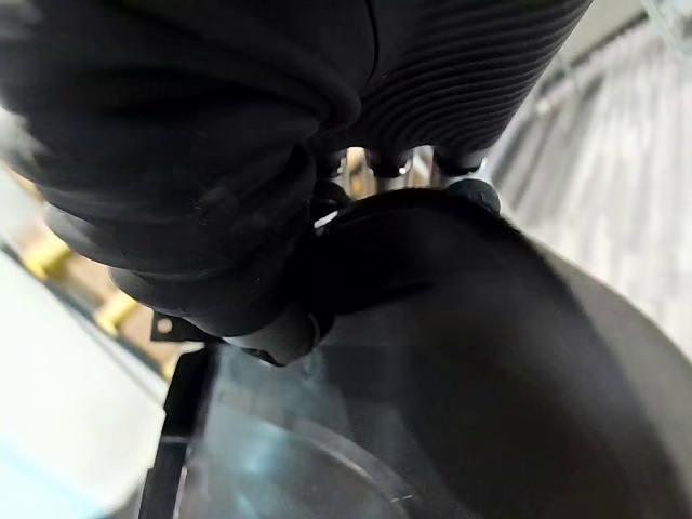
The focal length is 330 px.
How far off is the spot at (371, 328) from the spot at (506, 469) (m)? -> Around 0.044 metres, point to point.
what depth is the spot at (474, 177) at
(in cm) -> 11.8 centimetres.
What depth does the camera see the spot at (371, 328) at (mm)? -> Its depth is about 92 millimetres.
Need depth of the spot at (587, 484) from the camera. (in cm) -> The camera is 7.1 centimetres from the spot at (587, 484).
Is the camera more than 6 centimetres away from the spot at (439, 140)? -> yep
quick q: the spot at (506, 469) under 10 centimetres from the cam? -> yep
